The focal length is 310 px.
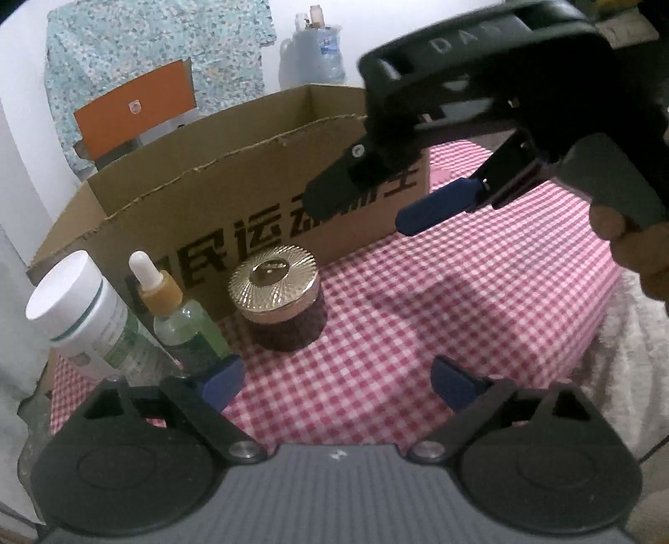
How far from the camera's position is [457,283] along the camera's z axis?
21.1cm

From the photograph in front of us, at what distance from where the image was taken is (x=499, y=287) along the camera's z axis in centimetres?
20.2

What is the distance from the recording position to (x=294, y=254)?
19.2cm

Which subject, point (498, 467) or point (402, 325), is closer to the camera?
point (498, 467)

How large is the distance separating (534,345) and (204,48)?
1909 millimetres

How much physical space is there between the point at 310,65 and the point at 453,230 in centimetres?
167.9

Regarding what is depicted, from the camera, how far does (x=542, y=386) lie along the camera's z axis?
0.149m

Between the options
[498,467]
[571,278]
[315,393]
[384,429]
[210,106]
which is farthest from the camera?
[210,106]

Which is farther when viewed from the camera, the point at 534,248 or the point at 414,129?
the point at 534,248

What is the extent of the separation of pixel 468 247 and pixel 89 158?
47.93 inches

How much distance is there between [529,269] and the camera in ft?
0.683

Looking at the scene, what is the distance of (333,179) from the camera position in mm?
117

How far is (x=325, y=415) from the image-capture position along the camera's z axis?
158 millimetres

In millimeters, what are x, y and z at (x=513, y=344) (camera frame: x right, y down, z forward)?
(107, 37, 167)

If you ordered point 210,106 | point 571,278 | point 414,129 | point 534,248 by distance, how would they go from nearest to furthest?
point 414,129 → point 571,278 → point 534,248 → point 210,106

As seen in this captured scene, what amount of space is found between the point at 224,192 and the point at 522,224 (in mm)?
249

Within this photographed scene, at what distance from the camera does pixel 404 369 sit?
0.171 m

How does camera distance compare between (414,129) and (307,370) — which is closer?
(414,129)

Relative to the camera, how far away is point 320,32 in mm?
1264

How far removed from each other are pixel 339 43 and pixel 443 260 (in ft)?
5.793

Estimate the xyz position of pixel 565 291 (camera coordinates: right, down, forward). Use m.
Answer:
(0.169, 0.005, 0.186)

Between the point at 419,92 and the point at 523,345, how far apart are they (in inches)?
6.27

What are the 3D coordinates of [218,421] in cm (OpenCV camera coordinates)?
(-3.1, 3.5, 7.1)
